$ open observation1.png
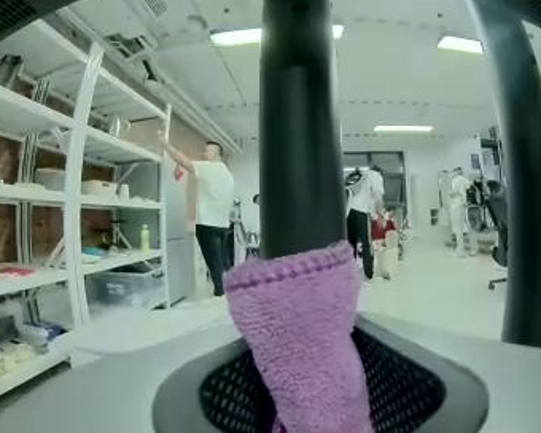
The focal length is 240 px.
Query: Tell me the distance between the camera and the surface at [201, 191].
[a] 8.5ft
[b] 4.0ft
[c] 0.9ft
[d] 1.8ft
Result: [a] 8.5ft
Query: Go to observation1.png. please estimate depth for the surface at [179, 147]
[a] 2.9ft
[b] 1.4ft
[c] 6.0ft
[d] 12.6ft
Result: [d] 12.6ft
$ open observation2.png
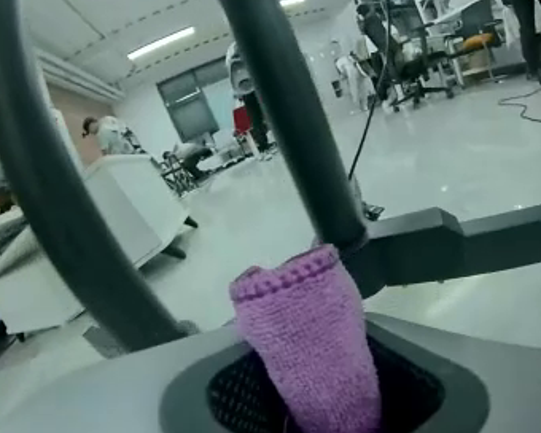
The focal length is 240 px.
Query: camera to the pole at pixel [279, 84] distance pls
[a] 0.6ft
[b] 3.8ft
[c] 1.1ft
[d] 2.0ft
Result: [a] 0.6ft
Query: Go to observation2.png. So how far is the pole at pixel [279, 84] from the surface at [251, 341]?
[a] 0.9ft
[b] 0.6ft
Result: [b] 0.6ft
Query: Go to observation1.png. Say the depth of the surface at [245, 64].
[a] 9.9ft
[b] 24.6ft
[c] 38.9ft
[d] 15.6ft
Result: [a] 9.9ft
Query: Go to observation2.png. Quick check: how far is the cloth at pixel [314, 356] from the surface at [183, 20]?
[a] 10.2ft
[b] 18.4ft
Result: [b] 18.4ft
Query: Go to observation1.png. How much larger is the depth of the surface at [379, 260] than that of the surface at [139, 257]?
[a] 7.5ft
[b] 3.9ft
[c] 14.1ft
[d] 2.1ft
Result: [b] 3.9ft
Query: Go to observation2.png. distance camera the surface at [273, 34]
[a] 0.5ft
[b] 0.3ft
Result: [a] 0.5ft
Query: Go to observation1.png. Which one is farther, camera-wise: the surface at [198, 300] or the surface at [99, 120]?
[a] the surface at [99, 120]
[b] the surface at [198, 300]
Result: [b] the surface at [198, 300]
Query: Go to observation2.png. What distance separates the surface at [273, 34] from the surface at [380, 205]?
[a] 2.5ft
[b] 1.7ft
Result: [b] 1.7ft
